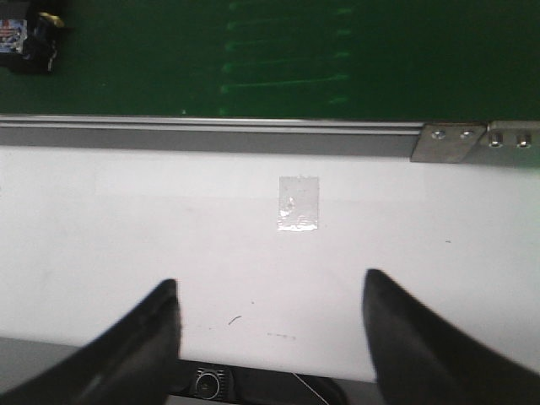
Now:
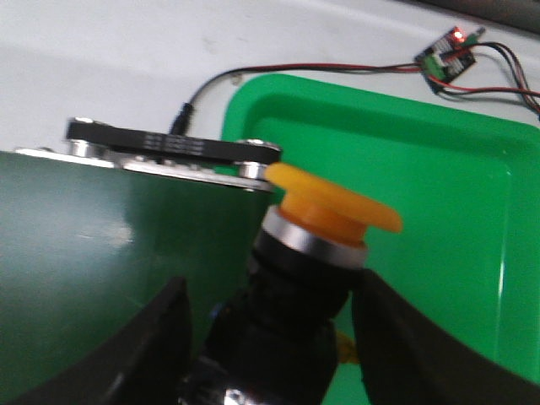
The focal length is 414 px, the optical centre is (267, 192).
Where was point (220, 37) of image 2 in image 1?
out of view
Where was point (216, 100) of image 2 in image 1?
out of view
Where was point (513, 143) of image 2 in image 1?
out of view
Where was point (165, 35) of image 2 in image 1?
out of view
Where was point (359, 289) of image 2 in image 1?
on the gripper
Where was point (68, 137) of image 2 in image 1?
out of view
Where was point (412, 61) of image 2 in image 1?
out of view
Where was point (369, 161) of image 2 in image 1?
out of view
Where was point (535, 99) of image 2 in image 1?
out of view
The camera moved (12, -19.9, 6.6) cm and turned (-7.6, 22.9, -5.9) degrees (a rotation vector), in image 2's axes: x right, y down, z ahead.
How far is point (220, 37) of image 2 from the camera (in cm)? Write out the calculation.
Same point in image 1: out of view, so can't triangulate
Estimated depth ≈ 29.7 cm
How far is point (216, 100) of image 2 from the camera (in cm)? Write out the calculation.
Same point in image 1: out of view, so can't triangulate
Estimated depth ≈ 29.0 cm
